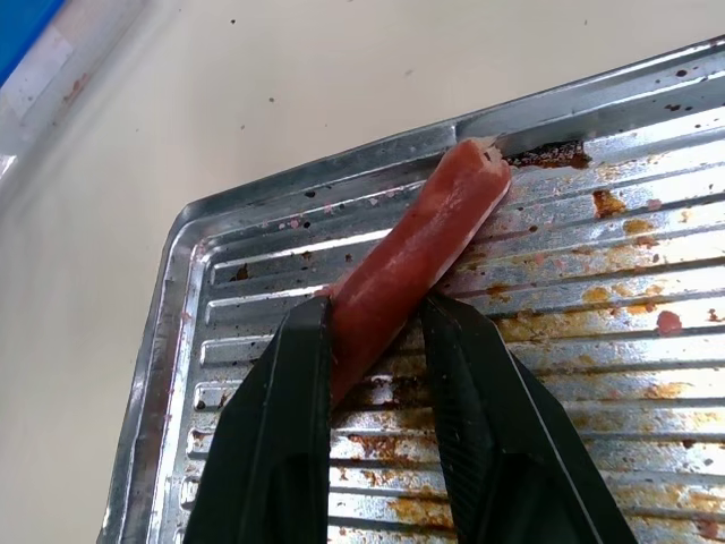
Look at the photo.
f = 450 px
[request] Tell me the distance from the camera to the reddish-brown sausage @ (421, 247). Measure in cm. Digits only.
[reply] 9.2
[request] How far apart are the reddish-brown sausage @ (421, 247) and the surface at (615, 107) in real space, point to point? Measure in cm. Digits only.
[reply] 5.2
[request] how far behind the surface at (615, 107), depth-wise, is the surface at (173, 291)? Measure in cm. Digits only.
[reply] 4.4
[request] Please determine whether the surface at (266, 277) is closer to the camera than the surface at (662, 98). (Y/N)
[reply] N
[request] please estimate depth for the surface at (163, 418)
Measure in cm. Digits only.
[reply] 12.7
